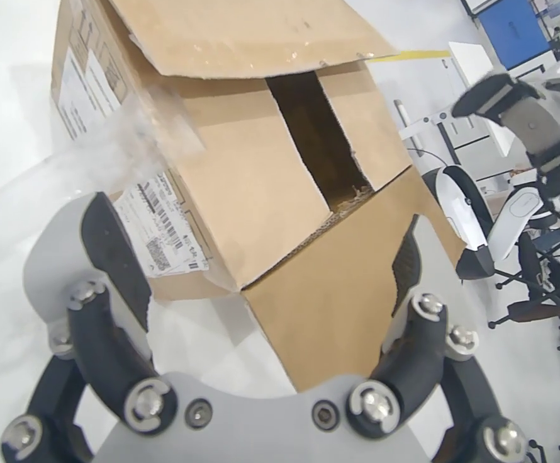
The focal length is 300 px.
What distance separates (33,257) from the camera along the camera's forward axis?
0.079 metres

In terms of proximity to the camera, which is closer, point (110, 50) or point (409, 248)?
point (409, 248)

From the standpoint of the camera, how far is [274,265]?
8.16 inches

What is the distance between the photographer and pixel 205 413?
62 mm

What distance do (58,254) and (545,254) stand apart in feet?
10.643

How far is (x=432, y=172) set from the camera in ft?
6.349

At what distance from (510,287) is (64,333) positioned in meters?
3.686

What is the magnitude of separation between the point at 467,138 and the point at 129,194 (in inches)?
125.16

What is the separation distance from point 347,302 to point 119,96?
0.214 meters

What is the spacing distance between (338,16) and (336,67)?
0.223ft

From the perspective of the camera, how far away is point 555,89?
311 millimetres

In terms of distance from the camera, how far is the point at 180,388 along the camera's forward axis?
0.064 m

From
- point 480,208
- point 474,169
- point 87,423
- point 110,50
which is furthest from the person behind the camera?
point 474,169

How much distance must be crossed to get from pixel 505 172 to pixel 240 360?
314.3 cm

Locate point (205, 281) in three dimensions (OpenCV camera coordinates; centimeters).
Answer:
(-5.0, 3.4, 20.4)

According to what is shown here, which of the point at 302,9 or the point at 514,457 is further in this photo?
the point at 302,9

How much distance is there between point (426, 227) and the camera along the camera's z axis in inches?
4.60

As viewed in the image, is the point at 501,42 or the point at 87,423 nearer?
the point at 87,423

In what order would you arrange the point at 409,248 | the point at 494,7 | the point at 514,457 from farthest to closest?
the point at 494,7 → the point at 409,248 → the point at 514,457

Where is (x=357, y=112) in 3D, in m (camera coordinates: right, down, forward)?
(0.078, -0.121, 0.300)

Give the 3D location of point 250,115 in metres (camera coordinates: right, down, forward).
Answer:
(-0.022, -0.088, 0.220)

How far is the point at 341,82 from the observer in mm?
295

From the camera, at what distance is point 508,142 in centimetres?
152.9
